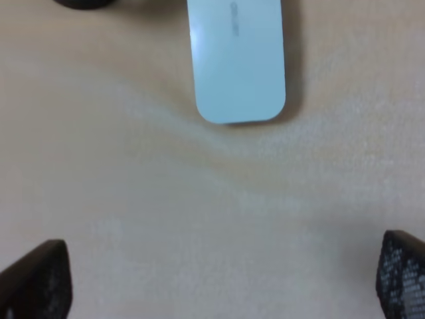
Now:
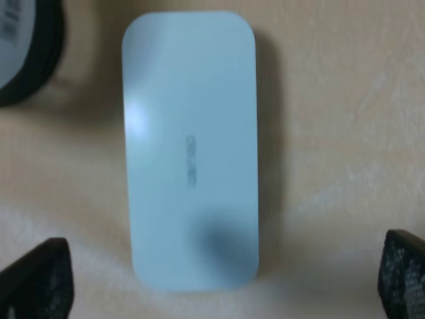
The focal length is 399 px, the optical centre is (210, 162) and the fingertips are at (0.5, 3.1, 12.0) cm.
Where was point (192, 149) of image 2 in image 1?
[235, 11]
